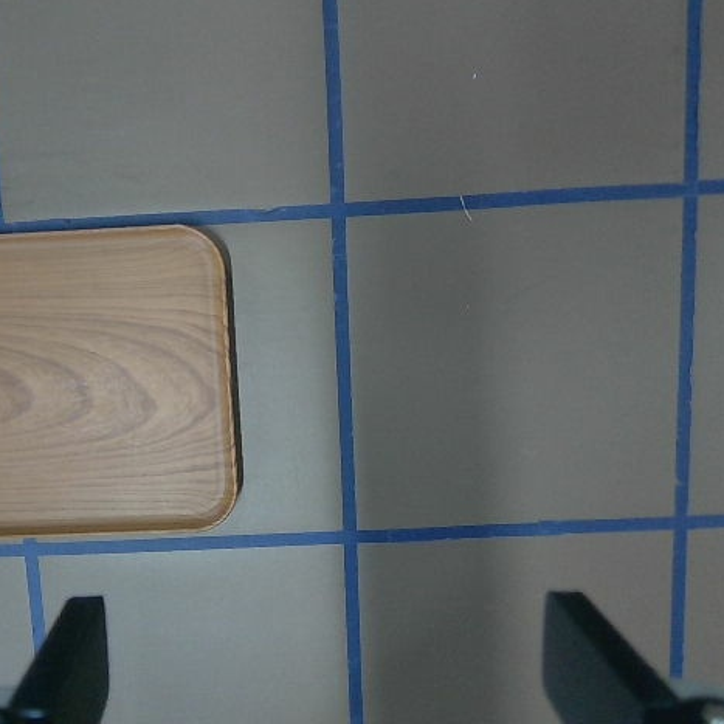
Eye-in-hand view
Along the tool axis, the tray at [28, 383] sits beyond the tool tip by 37cm.
The tray is positioned to the gripper's left.
